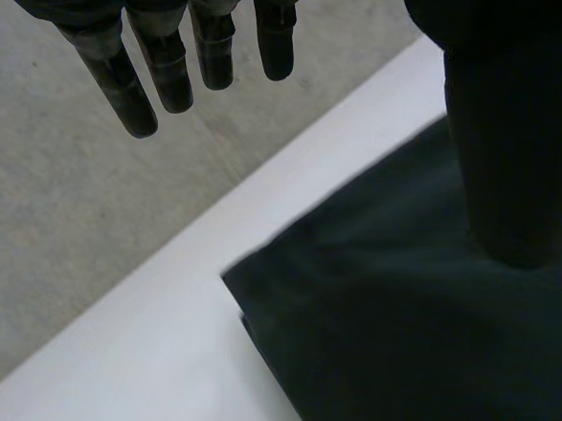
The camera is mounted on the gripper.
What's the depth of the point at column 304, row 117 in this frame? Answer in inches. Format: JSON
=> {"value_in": 28.1}
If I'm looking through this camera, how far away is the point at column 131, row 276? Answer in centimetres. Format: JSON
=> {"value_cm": 60.2}
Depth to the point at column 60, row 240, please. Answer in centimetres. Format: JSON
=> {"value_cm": 56.8}
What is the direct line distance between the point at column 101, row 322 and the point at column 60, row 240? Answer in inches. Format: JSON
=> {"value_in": 5.5}
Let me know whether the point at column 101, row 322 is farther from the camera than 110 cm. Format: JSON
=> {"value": false}
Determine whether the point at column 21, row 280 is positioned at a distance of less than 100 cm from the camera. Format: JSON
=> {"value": true}
